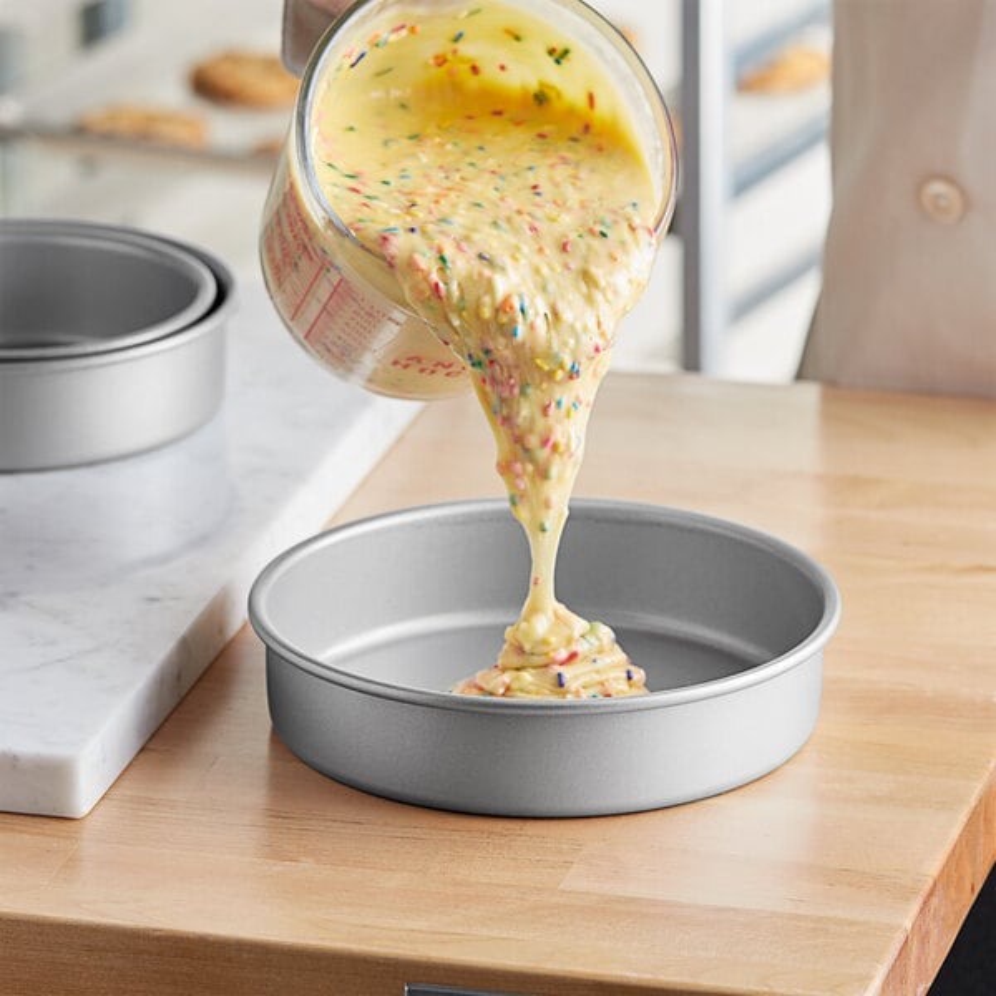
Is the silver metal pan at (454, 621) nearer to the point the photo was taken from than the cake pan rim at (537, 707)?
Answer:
nope
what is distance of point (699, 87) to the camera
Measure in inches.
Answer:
79.2 in.
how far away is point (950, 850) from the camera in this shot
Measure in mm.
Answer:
1158 mm.
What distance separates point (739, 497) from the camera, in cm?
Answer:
Close to 147.2 cm.
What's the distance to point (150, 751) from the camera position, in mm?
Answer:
It's roughly 1231 mm from the lens.
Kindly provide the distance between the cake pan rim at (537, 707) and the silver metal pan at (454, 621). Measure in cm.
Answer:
Approximately 22.3 cm.
